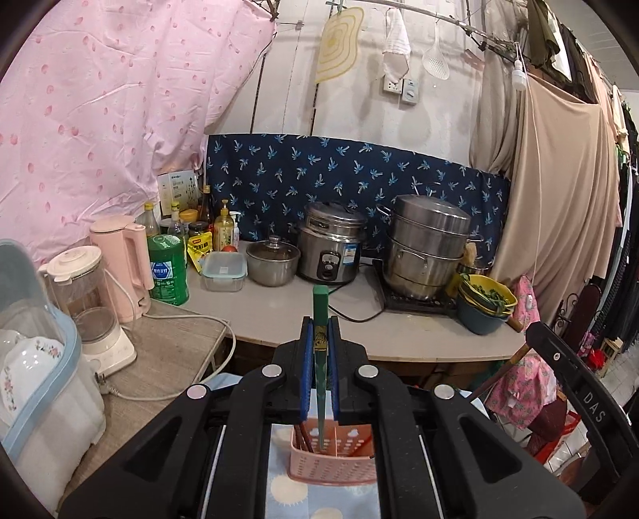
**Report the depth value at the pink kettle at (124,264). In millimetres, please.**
about 426 millimetres

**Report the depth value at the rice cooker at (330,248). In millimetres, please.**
about 809 millimetres

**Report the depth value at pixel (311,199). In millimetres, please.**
about 1042 millimetres

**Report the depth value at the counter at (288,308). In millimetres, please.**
about 724 millimetres

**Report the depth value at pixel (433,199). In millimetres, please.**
about 724 millimetres

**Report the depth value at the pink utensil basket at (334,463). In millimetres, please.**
about 244 millimetres

